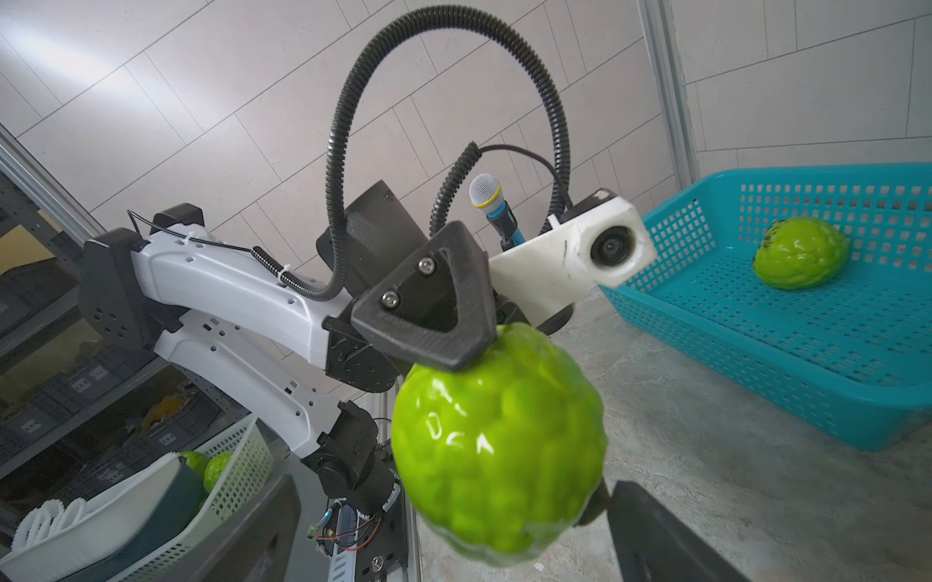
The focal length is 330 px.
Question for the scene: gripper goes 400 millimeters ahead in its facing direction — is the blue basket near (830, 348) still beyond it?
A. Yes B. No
B.
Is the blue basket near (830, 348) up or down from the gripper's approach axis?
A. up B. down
B.
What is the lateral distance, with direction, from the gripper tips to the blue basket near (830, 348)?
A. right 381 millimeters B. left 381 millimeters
A.
